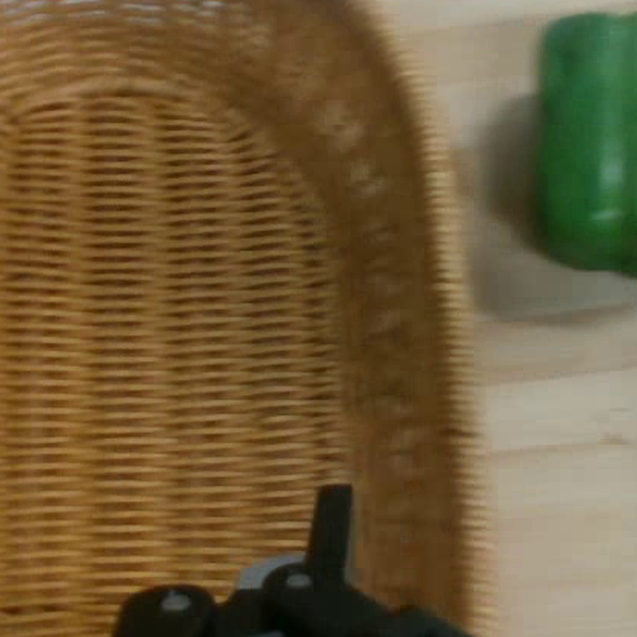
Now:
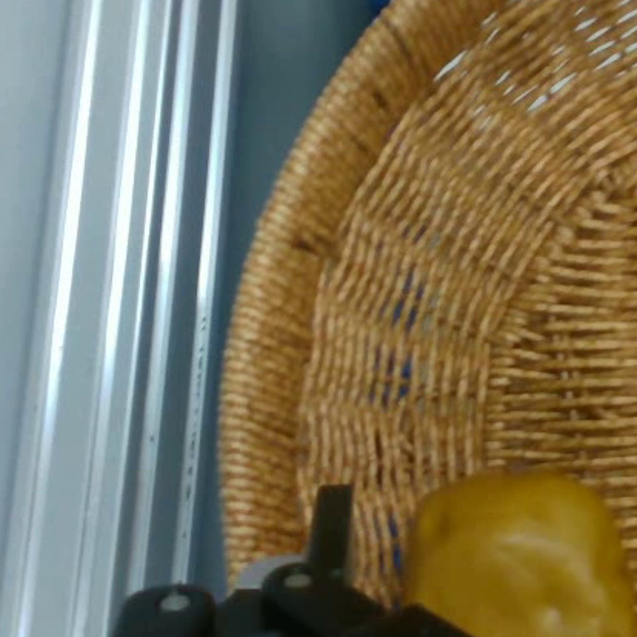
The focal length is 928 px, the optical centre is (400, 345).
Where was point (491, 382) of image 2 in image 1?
out of view
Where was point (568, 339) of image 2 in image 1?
out of view
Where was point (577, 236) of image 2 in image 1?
out of view
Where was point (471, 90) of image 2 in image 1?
out of view
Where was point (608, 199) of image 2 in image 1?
[7, 121]
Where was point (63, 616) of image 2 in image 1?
out of view
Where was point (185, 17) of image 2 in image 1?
out of view
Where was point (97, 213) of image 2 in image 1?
out of view
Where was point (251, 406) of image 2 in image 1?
out of view
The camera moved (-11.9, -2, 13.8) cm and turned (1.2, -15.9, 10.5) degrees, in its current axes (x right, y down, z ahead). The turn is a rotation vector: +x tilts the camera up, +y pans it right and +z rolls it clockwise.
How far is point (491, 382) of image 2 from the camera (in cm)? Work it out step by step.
In image 1: out of view, so can't triangulate
Depth ≈ 26.5 cm
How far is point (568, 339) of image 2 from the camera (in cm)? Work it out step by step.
In image 1: out of view, so can't triangulate
Depth ≈ 26.2 cm
